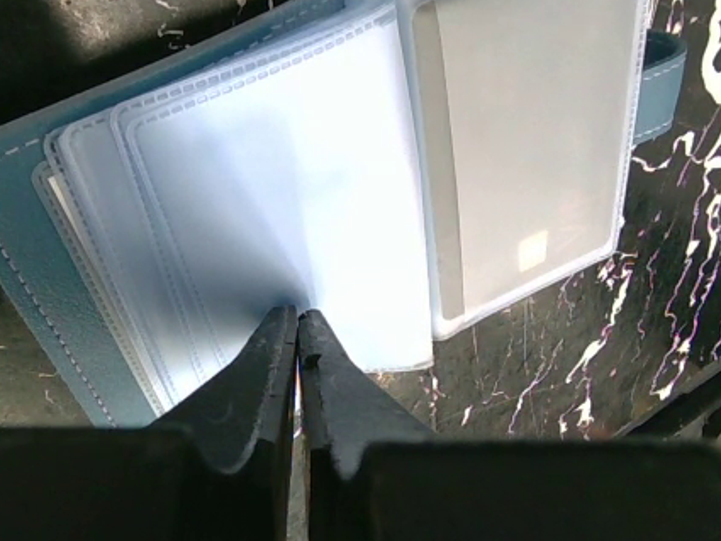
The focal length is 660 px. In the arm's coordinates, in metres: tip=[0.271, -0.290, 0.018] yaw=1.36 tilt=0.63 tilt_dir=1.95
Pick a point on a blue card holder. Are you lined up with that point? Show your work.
Blue card holder: at (0, 185)
Spot straight below the gripper: (276, 302)
Gap right in the picture ≈ -0.053 m
Gap up in the picture ≈ 0.047 m
Picture right, in the arm's axes = (cos(yaw), sin(yaw)) = (cos(1.36), sin(1.36)) = (0.209, 0.978)
Picture up, in the arm's axes = (-sin(yaw), cos(yaw)) = (-0.978, 0.209)
Move = gap right × picture right + gap up × picture up = -0.053 × (0.209, 0.978) + 0.047 × (-0.978, 0.209) = (-0.057, -0.042) m
Target = tip + move = (0.271, -0.290) + (-0.057, -0.042) = (0.214, -0.332) m
Distance to move = √((-0.057)² + (-0.042)²) = 0.071 m
Lined up (within 0.02 m)? 0.071 ≥ 0.02, so no
